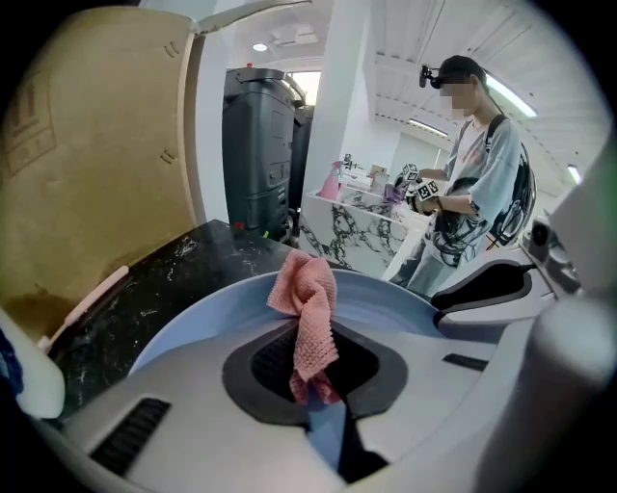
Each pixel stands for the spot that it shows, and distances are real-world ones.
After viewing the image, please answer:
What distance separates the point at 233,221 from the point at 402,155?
5.39 meters

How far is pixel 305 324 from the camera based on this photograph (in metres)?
0.09

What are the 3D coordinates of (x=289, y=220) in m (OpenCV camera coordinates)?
(-0.164, -0.231, 1.201)

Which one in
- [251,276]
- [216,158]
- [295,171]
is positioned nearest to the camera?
[251,276]

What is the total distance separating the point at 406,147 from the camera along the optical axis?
3.59m

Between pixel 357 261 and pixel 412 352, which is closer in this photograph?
pixel 412 352

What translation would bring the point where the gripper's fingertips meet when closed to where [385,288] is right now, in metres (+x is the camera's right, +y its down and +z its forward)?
(0.061, -0.016, 0.011)

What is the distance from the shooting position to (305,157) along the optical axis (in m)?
1.07

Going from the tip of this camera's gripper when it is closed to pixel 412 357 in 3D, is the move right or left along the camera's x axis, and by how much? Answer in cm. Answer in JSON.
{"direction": "right", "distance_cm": 3.2}

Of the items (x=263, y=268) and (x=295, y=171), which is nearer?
(x=263, y=268)

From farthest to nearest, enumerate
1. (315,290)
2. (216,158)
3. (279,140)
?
(279,140) > (216,158) > (315,290)

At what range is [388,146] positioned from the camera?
3752mm

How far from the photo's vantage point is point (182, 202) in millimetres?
167

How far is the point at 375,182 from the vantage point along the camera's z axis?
154.86 inches

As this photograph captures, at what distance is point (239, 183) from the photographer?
1.965 feet

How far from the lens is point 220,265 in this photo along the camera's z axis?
0.16 metres

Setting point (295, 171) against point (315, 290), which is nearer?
point (315, 290)

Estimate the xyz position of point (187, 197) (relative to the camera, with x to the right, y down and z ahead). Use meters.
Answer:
(-0.182, -0.074, 0.174)

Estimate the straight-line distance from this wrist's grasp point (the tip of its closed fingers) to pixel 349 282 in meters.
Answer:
0.04

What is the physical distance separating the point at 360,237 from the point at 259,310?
0.55 metres

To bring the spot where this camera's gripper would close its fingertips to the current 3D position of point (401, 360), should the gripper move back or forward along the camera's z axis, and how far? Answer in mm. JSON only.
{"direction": "back", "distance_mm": 68}

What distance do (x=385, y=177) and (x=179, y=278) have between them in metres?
4.95

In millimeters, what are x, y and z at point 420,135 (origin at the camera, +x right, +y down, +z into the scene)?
(3434, -3473, 3164)

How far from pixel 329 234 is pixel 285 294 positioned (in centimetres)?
55.9

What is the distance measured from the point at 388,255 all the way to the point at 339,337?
60.8cm

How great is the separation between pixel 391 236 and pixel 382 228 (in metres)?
0.05

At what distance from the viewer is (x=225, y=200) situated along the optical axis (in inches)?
18.41
